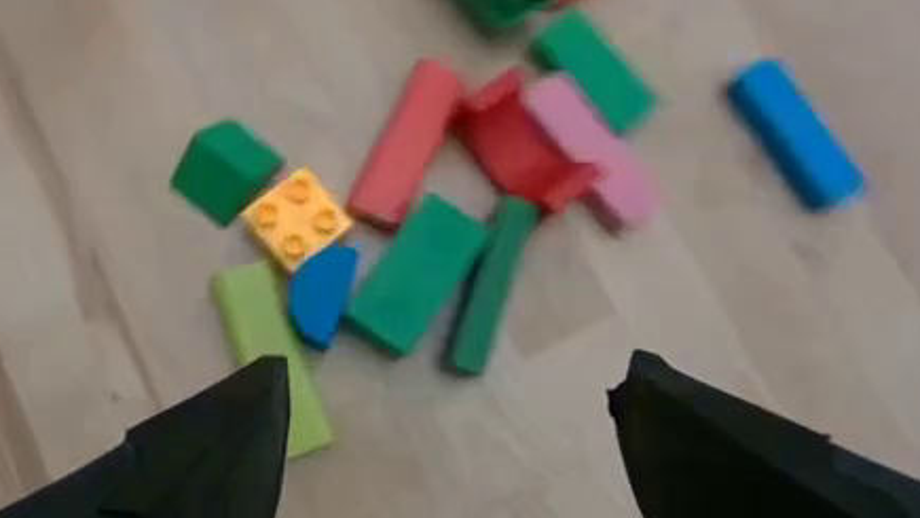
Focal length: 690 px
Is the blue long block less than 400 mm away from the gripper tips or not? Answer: yes
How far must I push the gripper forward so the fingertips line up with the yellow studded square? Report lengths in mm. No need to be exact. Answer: ~164 mm
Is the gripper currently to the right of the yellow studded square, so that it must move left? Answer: yes
